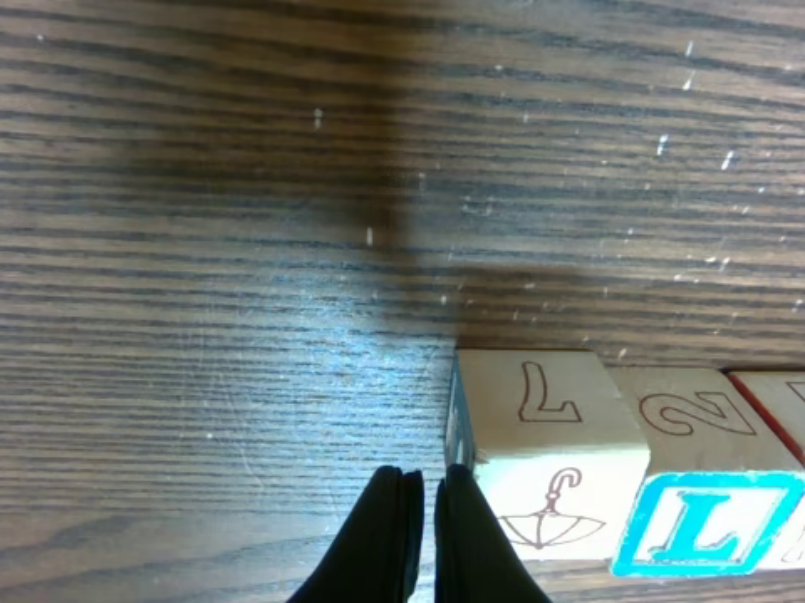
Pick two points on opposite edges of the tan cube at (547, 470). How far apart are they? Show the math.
Real span ≈ 4.0 cm
Edges: (547, 350), (547, 558)
Span in pixels = 558 - 350 = 208 px
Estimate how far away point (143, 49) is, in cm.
8.4
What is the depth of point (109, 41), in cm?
8.3
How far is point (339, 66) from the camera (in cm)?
8.6
